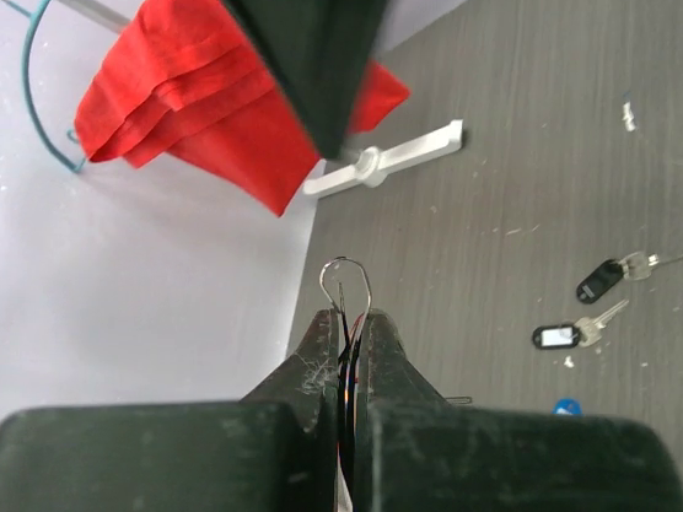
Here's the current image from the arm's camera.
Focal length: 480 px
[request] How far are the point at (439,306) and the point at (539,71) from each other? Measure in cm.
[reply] Straight line: 29.3cm.
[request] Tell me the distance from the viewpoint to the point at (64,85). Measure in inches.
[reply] 27.4in, roughly.
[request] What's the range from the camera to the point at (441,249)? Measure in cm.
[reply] It's roughly 59.2cm from the lens.
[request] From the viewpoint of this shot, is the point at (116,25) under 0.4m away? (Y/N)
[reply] N.
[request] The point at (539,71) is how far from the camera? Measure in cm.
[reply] Approximately 54.7cm.
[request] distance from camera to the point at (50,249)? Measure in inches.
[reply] I'd estimate 26.4in.
